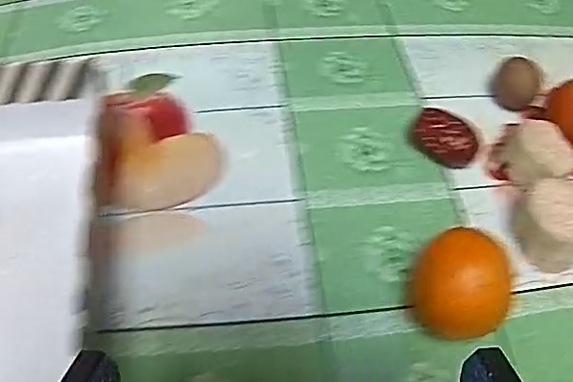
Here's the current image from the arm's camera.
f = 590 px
**Question:** Looking at a see-through print of this image from behind, is the orange at [459, 290] to the left or right of the beige chunk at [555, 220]?
**Answer:** right

**Question:** Suppose the robot wants the beige chunk dead centre in its view. Should it rotate the camera left or right?
**Answer:** right

